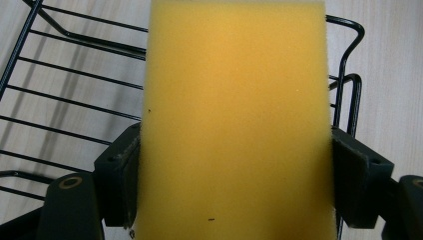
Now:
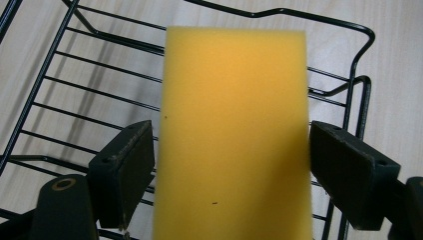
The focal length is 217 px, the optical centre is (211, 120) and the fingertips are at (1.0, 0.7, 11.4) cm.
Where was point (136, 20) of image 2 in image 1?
[111, 21]
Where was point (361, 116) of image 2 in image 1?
[351, 117]
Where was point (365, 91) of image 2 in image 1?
[355, 90]
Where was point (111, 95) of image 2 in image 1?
[86, 105]
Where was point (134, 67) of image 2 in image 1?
[111, 71]
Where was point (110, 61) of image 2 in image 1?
[84, 66]
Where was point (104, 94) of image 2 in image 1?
[78, 104]
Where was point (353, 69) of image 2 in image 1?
[343, 67]
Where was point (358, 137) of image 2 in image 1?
[351, 136]
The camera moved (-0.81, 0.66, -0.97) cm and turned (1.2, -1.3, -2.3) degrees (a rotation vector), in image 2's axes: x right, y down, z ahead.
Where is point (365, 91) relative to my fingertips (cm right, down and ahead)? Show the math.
Match in image 1: (355, 90)
Lens distortion: small
With the camera's turn undone = (355, 90) rotated by (-1.2, 1.3, 2.3) degrees = (363, 100)
Disparity in y = 100 − 91 = 9 px, too small to triangulate
Estimated depth ≈ 12.8 cm
Right of the camera = (x − centre x) × depth ÷ focal length = (365 − 211) × 12.8 ÷ 217 = 9.1 cm
Down from the camera = (y − centre y) × depth ÷ focal length = (91 − 120) × 12.8 ÷ 217 = -1.7 cm
From the fingertips = (right, down, depth) − fingertips = (9.1, -1.7, 12.8) − (1.0, 0.7, 11.4) = (8.1, -2.4, 1.4) cm
Between the fingers? no
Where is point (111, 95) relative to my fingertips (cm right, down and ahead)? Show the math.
Match in image 1: (86, 105)
Lens distortion: small
With the camera's turn undone = (86, 105) rotated by (-1.2, 1.3, 2.3) degrees = (93, 105)
Disparity in x = 93 − 111 = -18 px
Pixels from centre = 93 − 211 = -118 px
Depth = (focal length × move right − pixels from centre × move ahead) ÷ disparity = (217 × (-0.81) − (-118) × (-0.97)) ÷ (-18) = (-175.77 − 114.46) ÷ (-18) = -290.23 ÷ (-18) = 16.1 cm
Right of the camera = (x − centre x) × depth ÷ focal length = (111 − 211) × 16.1 ÷ 217 = -7.4 cm
Down from the camera = (y − centre y) × depth ÷ focal length = (95 − 120) × 16.1 ÷ 217 = -1.9 cm
From the fingertips = (right, down, depth) − fingertips = (-7.4, -1.9, 16.1) − (1.0, 0.7, 11.4) = (-8.4, -2.6, 4.7) cm
Between the fingers? no
